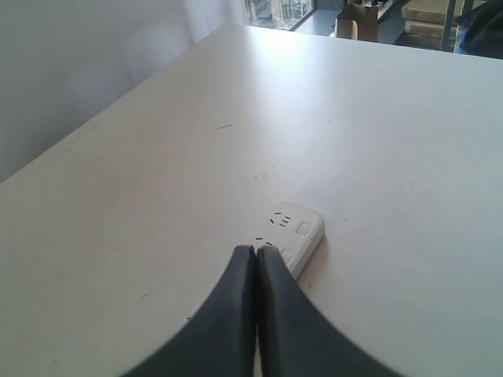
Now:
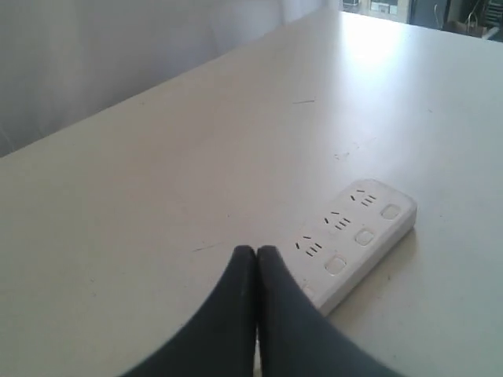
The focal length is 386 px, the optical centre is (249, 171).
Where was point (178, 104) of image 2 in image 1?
[103, 145]
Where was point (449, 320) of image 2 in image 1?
[357, 313]
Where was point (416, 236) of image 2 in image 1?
[328, 244]
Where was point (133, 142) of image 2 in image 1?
[64, 194]
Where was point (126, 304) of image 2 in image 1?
[86, 360]
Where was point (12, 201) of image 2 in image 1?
out of view
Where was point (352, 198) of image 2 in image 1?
[272, 221]
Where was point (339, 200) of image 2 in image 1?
[261, 224]
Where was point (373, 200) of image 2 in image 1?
[289, 220]
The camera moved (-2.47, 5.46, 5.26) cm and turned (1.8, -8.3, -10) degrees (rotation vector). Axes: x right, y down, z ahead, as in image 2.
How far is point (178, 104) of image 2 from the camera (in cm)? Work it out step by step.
Same point in image 1: (103, 145)
Lens distortion: small
Without the rotation = (103, 145) rotated by (-1.8, 8.3, 10) degrees = (169, 139)
Disparity in y = 139 - 104 = 35 px
Pixels from centre = 139 - 171 = -32 px
Depth = (focal length * move down - pixels from centre * move ahead) / disparity = (386 * 5.46 - (-32) * 5.26) / 35 = (2107.56 - (-168.32)) / 35 = 2275.88 / 35 = 65.0 cm
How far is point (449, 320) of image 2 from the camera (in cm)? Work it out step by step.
Same point in image 1: (357, 313)
Lens distortion: small
Without the rotation = (357, 313) rotated by (-1.8, 8.3, 10) degrees = (392, 357)
Disparity in x = 392 - 449 = -57 px
Pixels from centre = 392 - 249 = 143 px
Depth = (focal length * move right - pixels from centre * move ahead) / disparity = (386 * (-2.47) - 143 * 5.26) / (-57) = (-953.42 - 752.18) / (-57) = -1705.6 / (-57) = 29.9 cm
